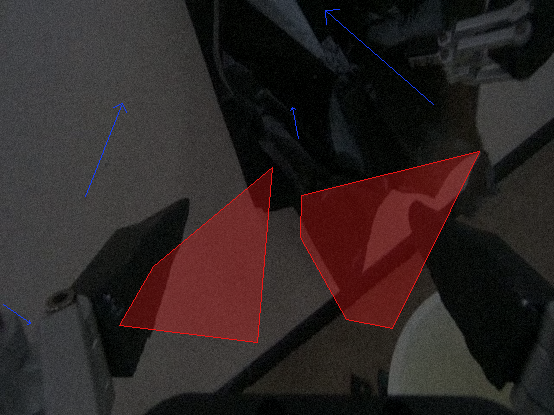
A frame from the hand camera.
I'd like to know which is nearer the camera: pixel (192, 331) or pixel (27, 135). Pixel (27, 135)
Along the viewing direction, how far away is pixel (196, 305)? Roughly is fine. 49 cm
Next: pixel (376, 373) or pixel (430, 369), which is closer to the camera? Pixel (430, 369)
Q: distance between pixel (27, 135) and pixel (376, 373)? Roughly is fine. 65 cm
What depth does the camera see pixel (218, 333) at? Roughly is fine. 54 cm
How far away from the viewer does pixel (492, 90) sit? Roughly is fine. 59 cm
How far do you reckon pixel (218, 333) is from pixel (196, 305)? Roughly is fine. 8 cm
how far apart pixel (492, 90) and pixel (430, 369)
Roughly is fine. 49 cm
